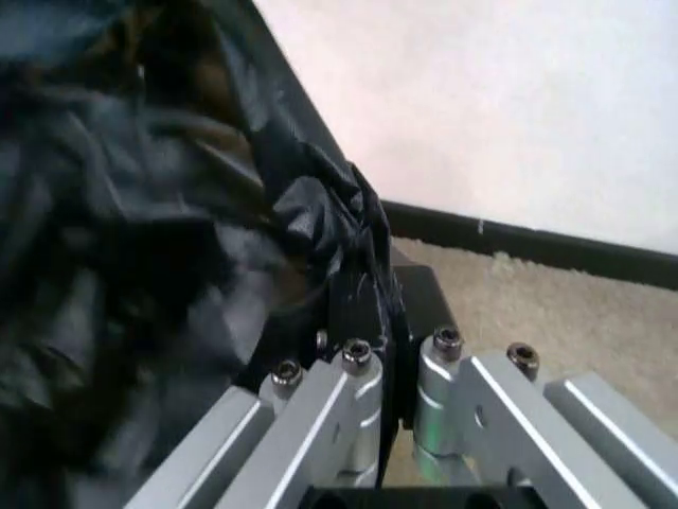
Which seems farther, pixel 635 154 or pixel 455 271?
pixel 455 271

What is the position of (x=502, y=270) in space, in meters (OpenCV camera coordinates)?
(0.257, 0.017, 0.529)

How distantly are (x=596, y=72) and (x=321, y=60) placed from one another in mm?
294

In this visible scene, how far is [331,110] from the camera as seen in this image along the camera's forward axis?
45.4 centimetres

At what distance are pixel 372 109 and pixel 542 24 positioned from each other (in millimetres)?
190

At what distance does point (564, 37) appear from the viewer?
1.096ft

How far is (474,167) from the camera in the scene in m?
0.454

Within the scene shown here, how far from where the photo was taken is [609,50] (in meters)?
0.333

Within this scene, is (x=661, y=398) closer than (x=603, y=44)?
No

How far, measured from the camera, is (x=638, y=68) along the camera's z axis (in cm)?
33.7

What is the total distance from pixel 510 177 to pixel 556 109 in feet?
0.277

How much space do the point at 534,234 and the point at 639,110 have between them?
0.170m

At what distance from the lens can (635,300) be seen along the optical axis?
499 mm

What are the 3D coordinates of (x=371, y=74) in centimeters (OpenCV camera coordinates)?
(4.1, -16.2, 40.8)

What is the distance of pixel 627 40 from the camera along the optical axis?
0.324 metres

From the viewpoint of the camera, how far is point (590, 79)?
353 mm

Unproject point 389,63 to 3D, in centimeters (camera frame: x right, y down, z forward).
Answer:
(6.1, -16.6, 39.4)

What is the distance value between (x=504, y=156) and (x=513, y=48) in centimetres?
11.0

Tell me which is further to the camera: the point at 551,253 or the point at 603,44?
the point at 551,253

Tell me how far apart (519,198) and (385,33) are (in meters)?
0.250

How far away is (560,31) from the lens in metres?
0.331
